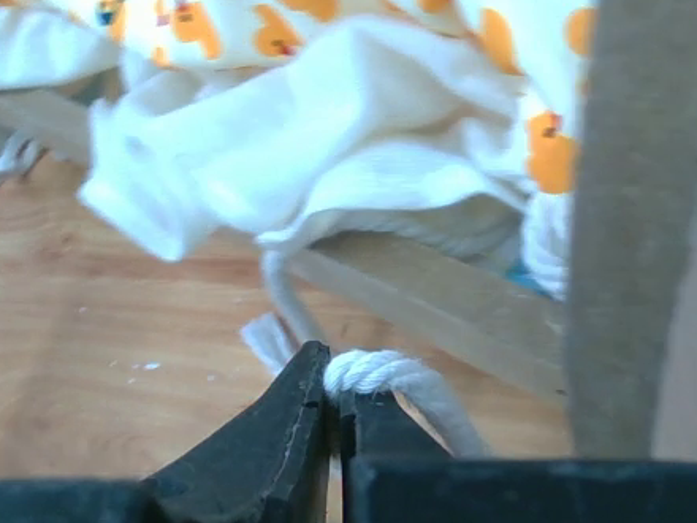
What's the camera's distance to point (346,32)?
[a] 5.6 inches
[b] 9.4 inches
[a]
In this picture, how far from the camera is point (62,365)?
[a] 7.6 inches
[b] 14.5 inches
[b]
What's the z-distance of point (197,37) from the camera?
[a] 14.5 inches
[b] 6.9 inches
[b]
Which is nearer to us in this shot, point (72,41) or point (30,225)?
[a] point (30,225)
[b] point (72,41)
[b]
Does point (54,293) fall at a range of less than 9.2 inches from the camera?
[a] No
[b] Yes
[a]
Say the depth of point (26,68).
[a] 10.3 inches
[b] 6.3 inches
[a]
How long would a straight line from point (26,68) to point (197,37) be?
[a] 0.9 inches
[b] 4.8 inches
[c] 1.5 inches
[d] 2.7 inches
[b]
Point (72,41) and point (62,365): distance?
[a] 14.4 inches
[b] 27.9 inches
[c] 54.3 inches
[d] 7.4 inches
[d]
